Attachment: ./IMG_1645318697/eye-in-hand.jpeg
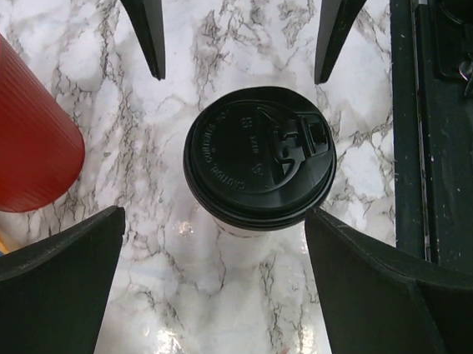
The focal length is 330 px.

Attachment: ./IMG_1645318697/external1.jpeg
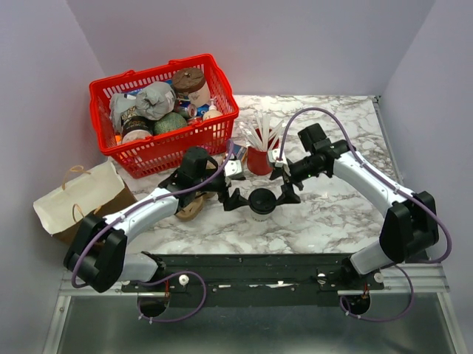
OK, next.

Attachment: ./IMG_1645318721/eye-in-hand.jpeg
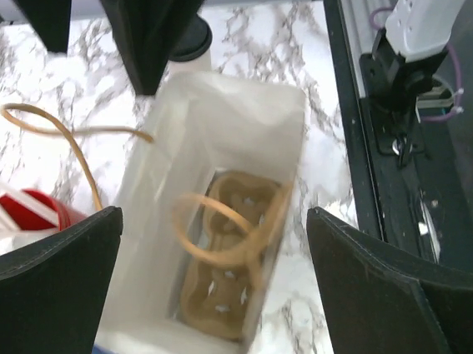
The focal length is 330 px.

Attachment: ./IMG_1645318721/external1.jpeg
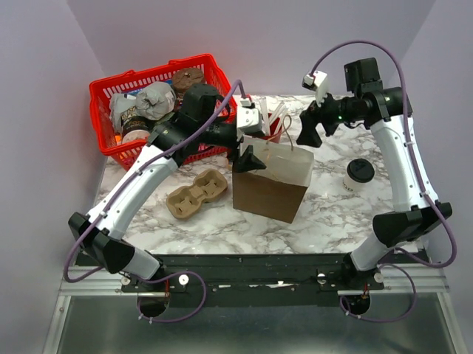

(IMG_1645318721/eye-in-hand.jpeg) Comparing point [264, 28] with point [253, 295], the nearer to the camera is point [253, 295].
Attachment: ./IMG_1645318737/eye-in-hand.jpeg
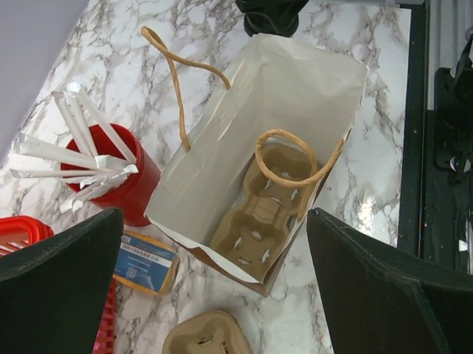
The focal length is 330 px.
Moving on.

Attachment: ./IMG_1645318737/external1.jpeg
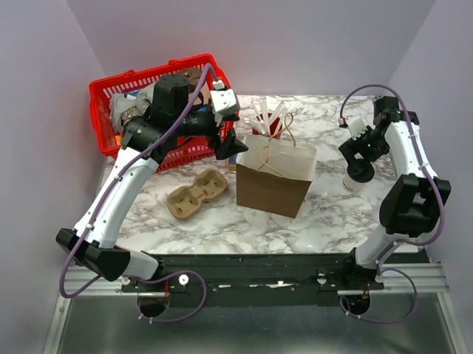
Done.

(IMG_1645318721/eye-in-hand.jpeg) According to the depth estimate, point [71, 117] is 59 centimeters from the camera.
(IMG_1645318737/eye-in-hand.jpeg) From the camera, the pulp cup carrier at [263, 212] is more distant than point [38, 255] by 39 centimeters.
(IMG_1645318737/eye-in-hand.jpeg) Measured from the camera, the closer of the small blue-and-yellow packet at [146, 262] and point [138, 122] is the small blue-and-yellow packet at [146, 262].
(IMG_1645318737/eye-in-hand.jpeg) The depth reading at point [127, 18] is 72 centimeters.
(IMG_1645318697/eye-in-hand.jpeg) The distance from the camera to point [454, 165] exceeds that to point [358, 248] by 23 centimeters.
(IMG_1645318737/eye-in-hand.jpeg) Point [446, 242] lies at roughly 49 centimeters from the camera.
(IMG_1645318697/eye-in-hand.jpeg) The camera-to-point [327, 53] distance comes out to 16 centimeters.
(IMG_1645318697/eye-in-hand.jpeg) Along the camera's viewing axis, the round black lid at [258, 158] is 18 centimeters out.
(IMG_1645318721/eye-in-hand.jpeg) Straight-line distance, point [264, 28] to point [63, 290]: 64 centimeters.
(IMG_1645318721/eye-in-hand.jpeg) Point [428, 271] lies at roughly 8 centimeters from the camera.
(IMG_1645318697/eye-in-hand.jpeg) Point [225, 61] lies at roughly 35 centimeters from the camera.
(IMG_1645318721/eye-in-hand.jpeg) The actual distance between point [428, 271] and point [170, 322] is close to 40 centimeters.
